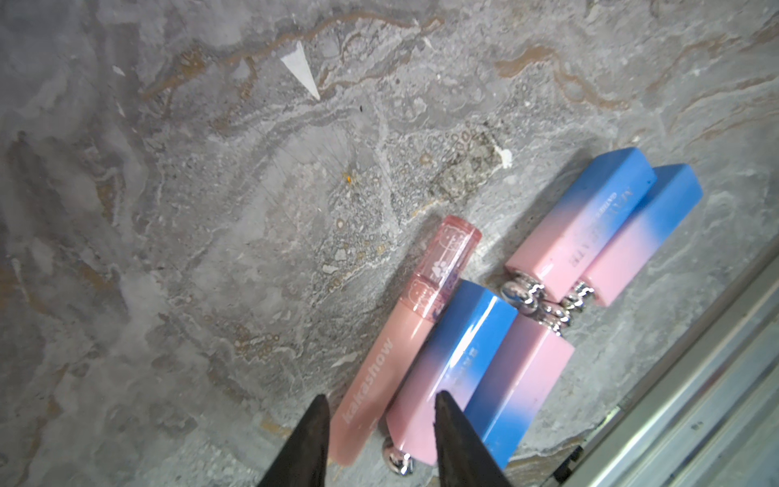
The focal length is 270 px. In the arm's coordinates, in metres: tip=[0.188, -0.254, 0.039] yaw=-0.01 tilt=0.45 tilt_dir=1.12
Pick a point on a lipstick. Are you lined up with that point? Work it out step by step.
Lipstick: pixel (428, 289)
Going straight down, the gripper lands at: (377, 386)
Offset right in the picture ≈ 0.020 m
Offset up in the picture ≈ 0.034 m
Picture right, in the arm's axes = (cos(yaw), sin(yaw)) = (cos(-0.01), sin(-0.01)) = (1.000, -0.010)
Picture up, in the arm's axes = (-sin(yaw), cos(yaw)) = (0.010, 1.000)
Move = offset right × picture right + offset up × picture up = 0.020 × (1.000, -0.010) + 0.034 × (0.010, 1.000) = (0.020, 0.034) m
Target = tip + move = (0.188, -0.254) + (0.020, 0.034) = (0.208, -0.220) m
Length of the move = √(0.020² + 0.034²) = 0.039 m
Lined up (within 0.02 m)? 0.039 ≥ 0.02, so no
